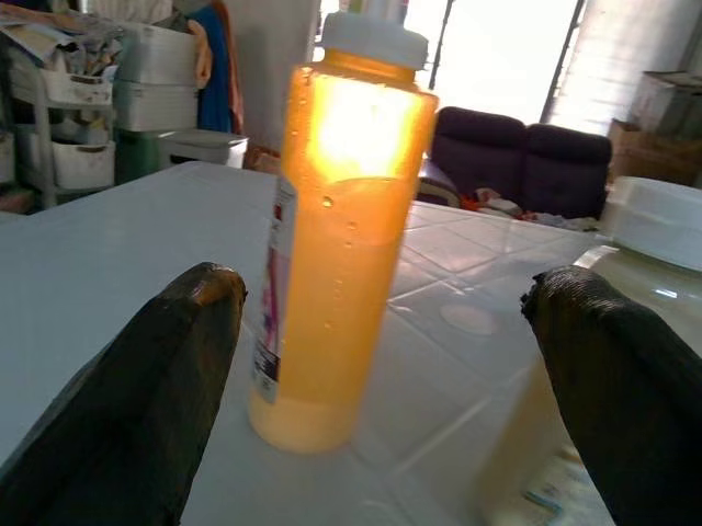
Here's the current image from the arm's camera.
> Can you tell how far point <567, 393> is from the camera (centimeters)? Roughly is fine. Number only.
8
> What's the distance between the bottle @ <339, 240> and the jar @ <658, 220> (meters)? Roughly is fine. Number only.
0.10
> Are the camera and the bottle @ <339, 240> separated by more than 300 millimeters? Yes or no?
No.
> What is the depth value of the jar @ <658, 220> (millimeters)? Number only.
124
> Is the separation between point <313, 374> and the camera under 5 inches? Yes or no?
No.
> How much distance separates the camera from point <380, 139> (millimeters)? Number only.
151
